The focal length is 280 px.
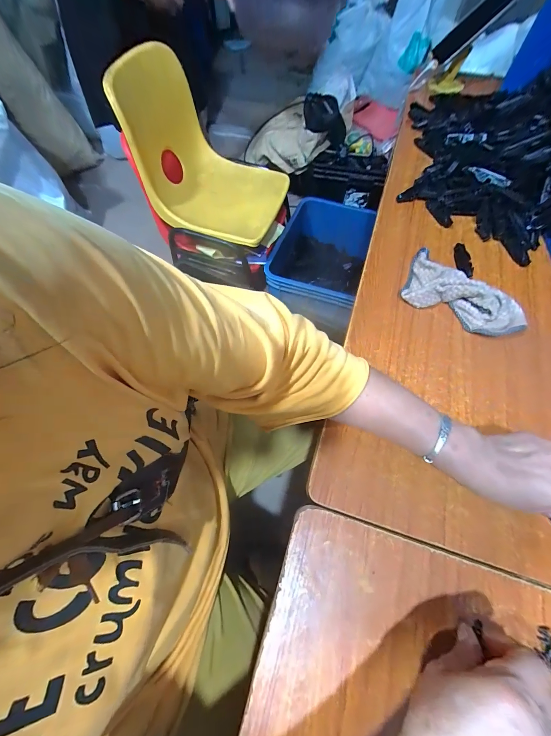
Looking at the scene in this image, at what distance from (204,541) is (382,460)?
243 mm

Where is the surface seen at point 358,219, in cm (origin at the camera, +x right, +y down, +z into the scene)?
(30.6, -54.6, 103.4)

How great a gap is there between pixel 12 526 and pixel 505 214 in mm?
785

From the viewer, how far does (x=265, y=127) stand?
1216 mm

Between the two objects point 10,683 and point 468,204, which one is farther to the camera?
point 468,204

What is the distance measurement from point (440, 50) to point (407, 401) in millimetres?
1046

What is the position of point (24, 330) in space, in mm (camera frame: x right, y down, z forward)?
(-112, -17, 126)

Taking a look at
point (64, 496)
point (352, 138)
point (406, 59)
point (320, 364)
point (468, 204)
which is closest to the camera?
point (64, 496)

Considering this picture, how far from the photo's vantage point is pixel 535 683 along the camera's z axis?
202mm

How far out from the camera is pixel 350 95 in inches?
52.53

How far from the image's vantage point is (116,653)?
20.3cm

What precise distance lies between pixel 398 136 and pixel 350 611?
0.961 metres

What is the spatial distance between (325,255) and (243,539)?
1.019m

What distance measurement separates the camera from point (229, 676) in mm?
340

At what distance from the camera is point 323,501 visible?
0.331 m

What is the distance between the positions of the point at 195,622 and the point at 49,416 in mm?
336

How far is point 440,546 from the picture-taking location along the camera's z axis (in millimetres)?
310

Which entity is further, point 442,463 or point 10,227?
point 442,463

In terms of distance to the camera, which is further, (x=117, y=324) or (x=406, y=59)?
(x=406, y=59)

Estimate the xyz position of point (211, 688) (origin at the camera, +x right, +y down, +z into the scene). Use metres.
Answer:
(-0.075, 0.375, 0.330)

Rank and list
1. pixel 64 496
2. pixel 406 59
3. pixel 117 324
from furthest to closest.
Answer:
pixel 406 59, pixel 64 496, pixel 117 324

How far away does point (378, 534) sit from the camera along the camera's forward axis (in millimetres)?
316

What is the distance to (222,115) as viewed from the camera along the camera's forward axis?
184.5 centimetres
